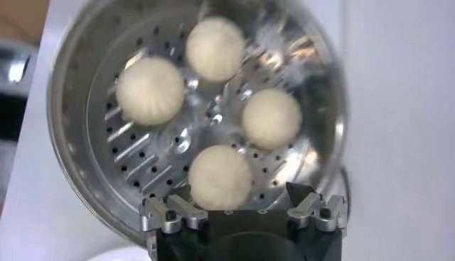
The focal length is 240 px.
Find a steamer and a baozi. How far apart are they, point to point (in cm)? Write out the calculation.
Steamer: pixel (67, 142), depth ≈ 20.3 cm
Baozi: pixel (150, 89), depth ≈ 24.5 cm
Gap across the image ≈ 7.8 cm
Depth gap = 24.5 - 20.3 = 4.2 cm
Total distance = sqrt(gap across the image^2 + depth gap^2) = sqrt(7.8^2 + 4.2^2) = 8.9 cm
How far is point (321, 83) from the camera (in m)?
0.270
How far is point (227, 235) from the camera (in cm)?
13.9
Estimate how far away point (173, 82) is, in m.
0.254
